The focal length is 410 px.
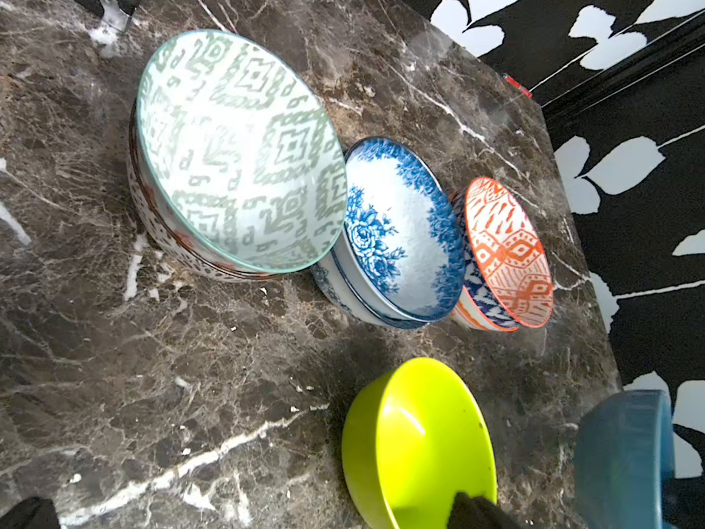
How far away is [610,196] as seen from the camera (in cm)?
78.6

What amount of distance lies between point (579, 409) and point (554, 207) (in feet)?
0.929

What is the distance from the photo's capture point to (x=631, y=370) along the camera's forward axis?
731 mm

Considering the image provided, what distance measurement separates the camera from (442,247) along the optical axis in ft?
1.037

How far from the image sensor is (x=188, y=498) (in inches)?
7.43

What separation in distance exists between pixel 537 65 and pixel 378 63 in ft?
1.306

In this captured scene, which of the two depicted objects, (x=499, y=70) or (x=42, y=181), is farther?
(x=499, y=70)

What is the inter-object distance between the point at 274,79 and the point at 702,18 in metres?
0.760

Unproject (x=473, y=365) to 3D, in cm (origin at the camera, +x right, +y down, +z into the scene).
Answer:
(10.5, 8.8, 41.2)

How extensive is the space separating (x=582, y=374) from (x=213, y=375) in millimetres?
503

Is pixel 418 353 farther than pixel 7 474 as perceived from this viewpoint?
Yes

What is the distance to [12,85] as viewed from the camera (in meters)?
0.184

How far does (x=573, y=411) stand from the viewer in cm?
52.4

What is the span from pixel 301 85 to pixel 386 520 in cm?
22.5

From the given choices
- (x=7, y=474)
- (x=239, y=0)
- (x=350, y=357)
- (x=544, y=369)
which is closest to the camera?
(x=7, y=474)

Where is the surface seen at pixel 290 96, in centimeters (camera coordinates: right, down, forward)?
(-3.7, -8.8, 23.2)

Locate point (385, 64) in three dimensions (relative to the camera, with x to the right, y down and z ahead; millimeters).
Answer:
(28, -203, 476)

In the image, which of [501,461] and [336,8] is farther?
[336,8]

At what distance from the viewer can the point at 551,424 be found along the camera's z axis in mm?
480

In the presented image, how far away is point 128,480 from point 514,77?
798 millimetres

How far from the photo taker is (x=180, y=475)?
190 mm

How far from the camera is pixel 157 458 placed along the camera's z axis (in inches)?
7.23

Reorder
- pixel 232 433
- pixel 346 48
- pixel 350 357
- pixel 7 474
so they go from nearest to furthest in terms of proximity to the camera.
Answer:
pixel 7 474 < pixel 232 433 < pixel 350 357 < pixel 346 48
